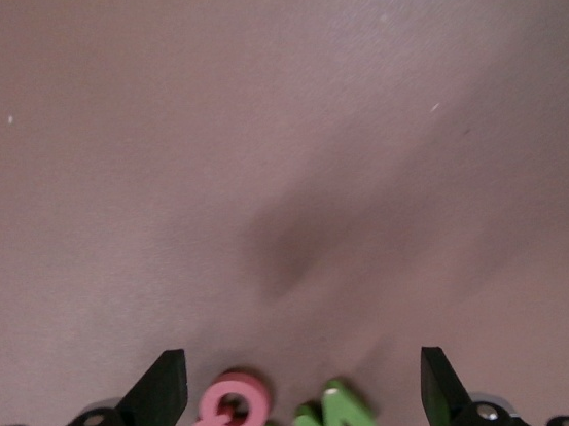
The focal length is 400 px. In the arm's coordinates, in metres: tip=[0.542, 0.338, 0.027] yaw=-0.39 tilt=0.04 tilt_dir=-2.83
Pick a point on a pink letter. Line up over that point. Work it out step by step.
Pink letter: at (218, 420)
Spot straight below the gripper: (308, 322)
Error right in the picture ~ -0.045 m
Error up in the picture ~ -0.049 m
Picture right, in the arm's axes = (cos(yaw), sin(yaw)) = (cos(-0.39), sin(-0.39)) = (0.925, -0.380)
Picture up, in the arm's axes = (-sin(yaw), cos(yaw)) = (0.380, 0.925)
Move = error right * picture right + error up * picture up = -0.045 * (0.925, -0.380) + (-0.049) * (0.380, 0.925) = (-0.060, -0.028) m
Target = tip + move = (0.542, 0.338) + (-0.060, -0.028) = (0.482, 0.310) m
Distance to move = sqrt((-0.060)**2 + (-0.028)**2) = 0.066 m
Already lined up (within 0.02 m)? 0.066 >= 0.02, so no
